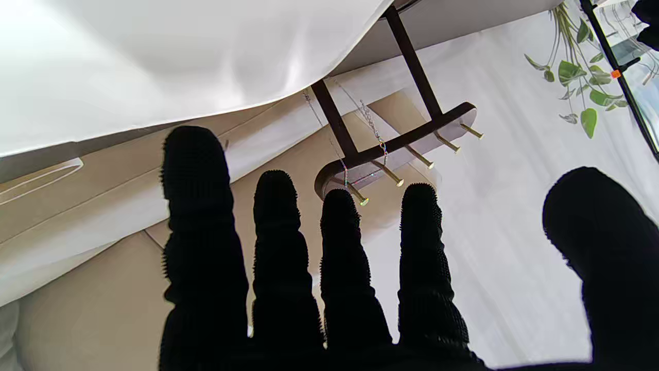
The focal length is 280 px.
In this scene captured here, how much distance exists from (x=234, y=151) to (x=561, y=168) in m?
0.836

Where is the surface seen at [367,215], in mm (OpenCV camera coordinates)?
(59, 61, 524)

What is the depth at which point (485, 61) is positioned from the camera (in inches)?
29.49

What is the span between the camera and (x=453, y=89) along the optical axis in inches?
27.06

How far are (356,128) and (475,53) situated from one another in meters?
0.465

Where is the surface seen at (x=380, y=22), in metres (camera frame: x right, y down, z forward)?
(0.065, -0.235, 0.413)

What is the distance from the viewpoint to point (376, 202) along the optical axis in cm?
53.5

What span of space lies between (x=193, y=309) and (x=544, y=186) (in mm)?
865

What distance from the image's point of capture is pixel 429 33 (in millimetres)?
570

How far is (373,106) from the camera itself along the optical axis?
1.842 ft

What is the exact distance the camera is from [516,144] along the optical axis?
0.718m

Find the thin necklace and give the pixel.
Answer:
(369, 120)

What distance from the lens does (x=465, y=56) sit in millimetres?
728

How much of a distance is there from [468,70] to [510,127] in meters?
0.184

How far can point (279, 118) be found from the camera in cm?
51.7
